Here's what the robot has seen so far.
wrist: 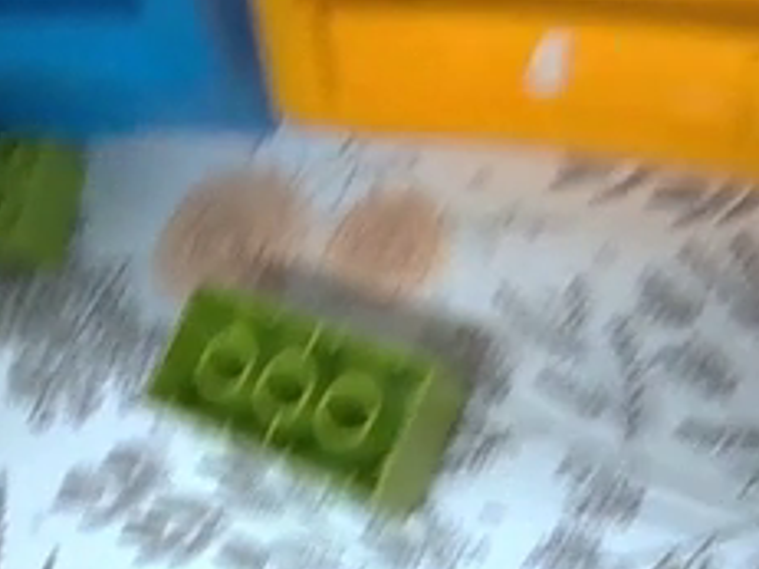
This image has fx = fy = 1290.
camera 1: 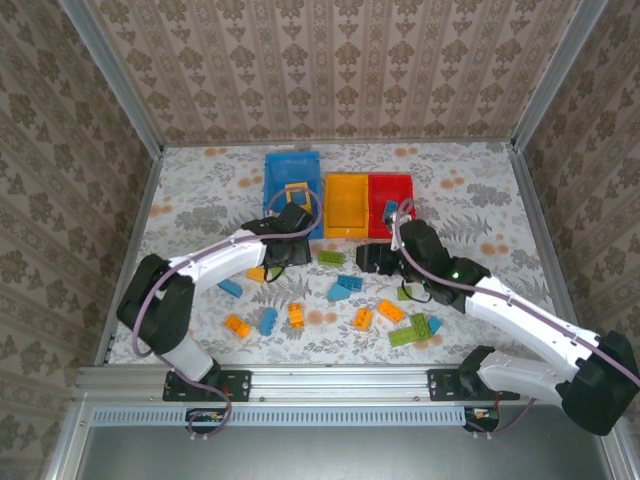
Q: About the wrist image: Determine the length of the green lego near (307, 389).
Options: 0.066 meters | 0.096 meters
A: 0.066 meters
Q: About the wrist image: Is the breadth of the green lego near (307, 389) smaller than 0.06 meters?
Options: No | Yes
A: Yes
